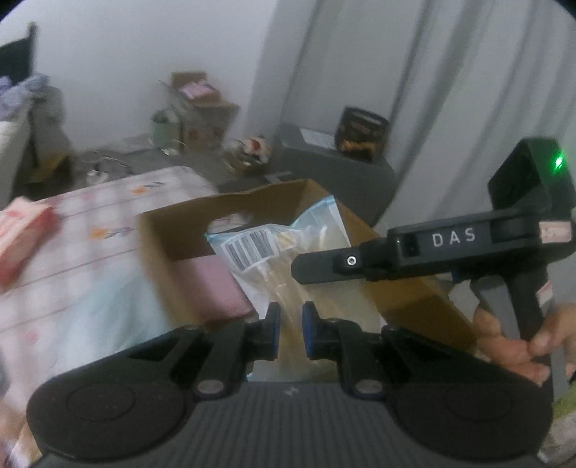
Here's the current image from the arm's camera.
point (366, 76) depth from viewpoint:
1.155 metres
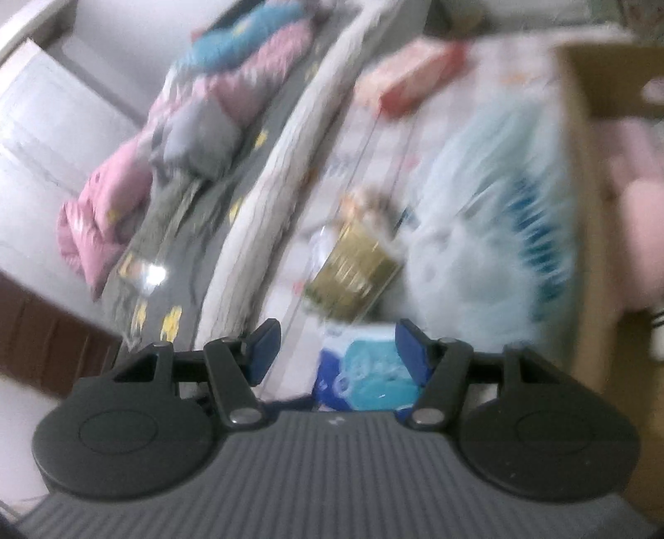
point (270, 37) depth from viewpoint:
0.931 metres
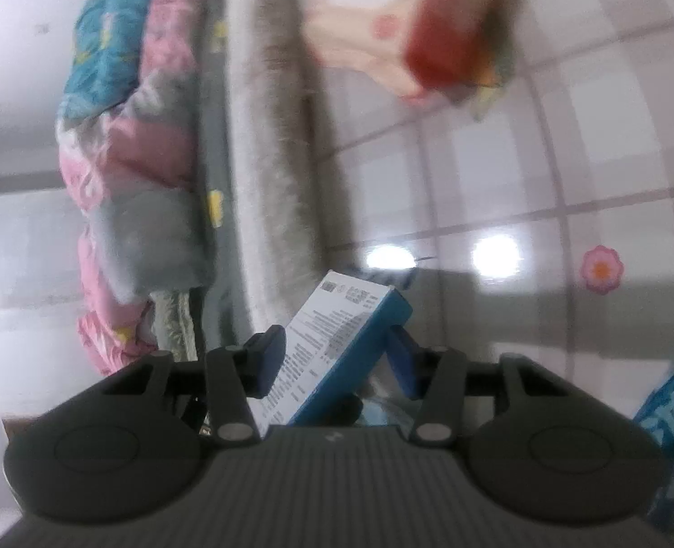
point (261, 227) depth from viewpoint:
0.233 metres
